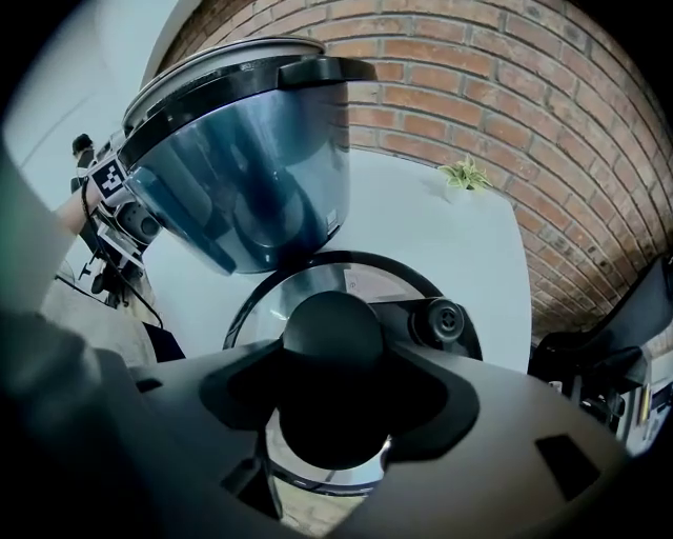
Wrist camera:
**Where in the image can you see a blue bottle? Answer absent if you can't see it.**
absent

